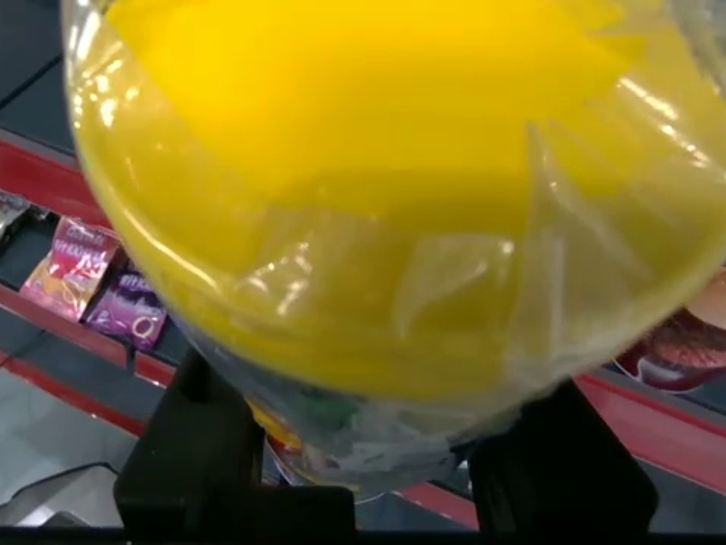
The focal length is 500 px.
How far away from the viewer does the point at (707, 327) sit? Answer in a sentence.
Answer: In this image, the depth of the point at (707, 327) is roughly 24.3cm.
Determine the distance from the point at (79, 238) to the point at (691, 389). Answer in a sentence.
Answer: The straight-line distance between the point at (79, 238) and the point at (691, 389) is 76.2cm.
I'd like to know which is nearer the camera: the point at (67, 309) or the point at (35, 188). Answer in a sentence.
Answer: Between the point at (35, 188) and the point at (67, 309), the nearer to the camera turns out to be the point at (35, 188).
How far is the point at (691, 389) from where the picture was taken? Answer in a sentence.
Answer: The camera depth at the point at (691, 389) is 28.9cm.
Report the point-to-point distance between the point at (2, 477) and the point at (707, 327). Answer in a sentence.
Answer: The vector from the point at (2, 477) to the point at (707, 327) has a length of 127.7cm.
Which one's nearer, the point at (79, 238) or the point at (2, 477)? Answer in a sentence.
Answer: Of the point at (79, 238) and the point at (2, 477), the one in front from the camera's view is the point at (79, 238).
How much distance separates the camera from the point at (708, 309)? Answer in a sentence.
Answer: The point at (708, 309) is at a depth of 23.8cm.
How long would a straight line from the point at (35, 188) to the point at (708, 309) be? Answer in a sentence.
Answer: A straight line from the point at (35, 188) to the point at (708, 309) would be 40.9cm long.
